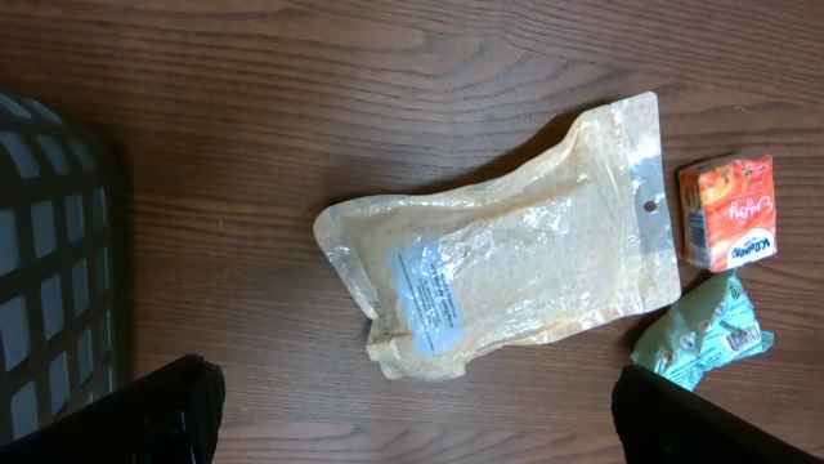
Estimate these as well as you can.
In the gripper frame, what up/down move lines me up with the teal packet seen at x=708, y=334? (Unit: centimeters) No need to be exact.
In the tool frame, the vertical correction needed to align with the teal packet seen at x=708, y=334 is 12 cm down.
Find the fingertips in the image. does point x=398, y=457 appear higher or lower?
In the image, point x=398, y=457 appears lower than the fingertips.
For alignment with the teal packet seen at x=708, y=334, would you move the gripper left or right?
Hmm, right.
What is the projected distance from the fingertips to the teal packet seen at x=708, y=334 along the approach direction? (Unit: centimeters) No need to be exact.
17 cm along the approach axis.
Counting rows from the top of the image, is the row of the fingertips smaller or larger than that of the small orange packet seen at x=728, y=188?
The row number is larger for the fingertips.
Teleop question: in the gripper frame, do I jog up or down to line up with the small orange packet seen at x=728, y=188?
In the gripper frame, the vertical direction toward the small orange packet seen at x=728, y=188 is down.
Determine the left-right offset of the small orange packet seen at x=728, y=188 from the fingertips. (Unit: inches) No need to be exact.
8 in right to line up with the small orange packet seen at x=728, y=188.
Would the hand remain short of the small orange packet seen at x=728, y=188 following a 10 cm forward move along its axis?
yes
